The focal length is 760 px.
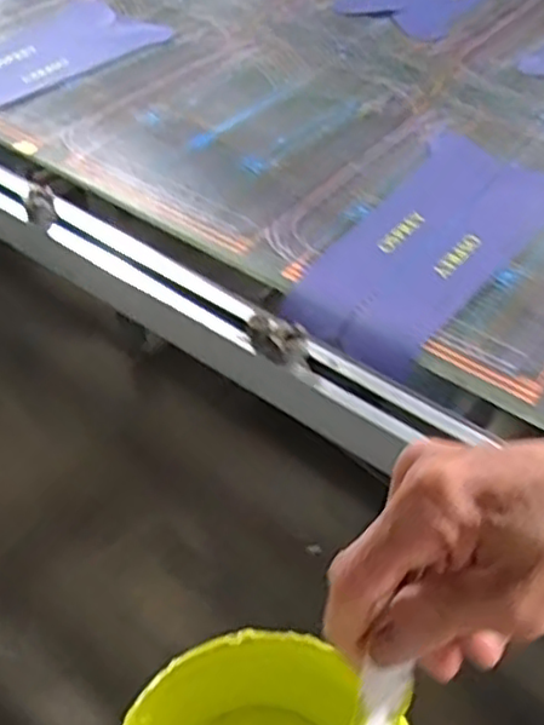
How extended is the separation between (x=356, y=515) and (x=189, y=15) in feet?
3.07

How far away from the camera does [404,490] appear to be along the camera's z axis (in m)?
0.26

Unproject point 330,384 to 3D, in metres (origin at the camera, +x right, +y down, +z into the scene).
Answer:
(0.056, 0.021, 0.721)

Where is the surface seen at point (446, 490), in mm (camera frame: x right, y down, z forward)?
(59, 43, 252)

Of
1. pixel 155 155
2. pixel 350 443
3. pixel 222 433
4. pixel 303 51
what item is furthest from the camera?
pixel 222 433

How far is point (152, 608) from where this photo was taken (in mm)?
1408

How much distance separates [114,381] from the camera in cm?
167.0

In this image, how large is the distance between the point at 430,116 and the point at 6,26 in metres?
0.77

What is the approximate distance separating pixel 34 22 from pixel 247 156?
579 mm

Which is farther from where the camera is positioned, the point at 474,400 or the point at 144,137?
the point at 144,137

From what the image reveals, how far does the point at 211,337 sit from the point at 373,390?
0.18 m

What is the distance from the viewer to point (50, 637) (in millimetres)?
1301

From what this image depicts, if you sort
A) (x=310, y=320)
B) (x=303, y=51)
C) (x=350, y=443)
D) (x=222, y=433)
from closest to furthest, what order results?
(x=350, y=443), (x=310, y=320), (x=303, y=51), (x=222, y=433)

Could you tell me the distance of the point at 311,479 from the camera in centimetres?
140.2

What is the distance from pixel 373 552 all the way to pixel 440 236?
704 mm

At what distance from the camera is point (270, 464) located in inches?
57.07

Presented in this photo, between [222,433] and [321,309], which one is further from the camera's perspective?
[222,433]

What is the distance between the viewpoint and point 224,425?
152.7cm

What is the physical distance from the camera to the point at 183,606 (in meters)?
1.39

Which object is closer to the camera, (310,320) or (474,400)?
(474,400)

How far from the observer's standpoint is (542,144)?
101.8 cm

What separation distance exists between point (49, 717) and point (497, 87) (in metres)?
1.20

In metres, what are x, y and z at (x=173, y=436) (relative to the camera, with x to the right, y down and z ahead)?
(-0.197, 0.150, 1.567)
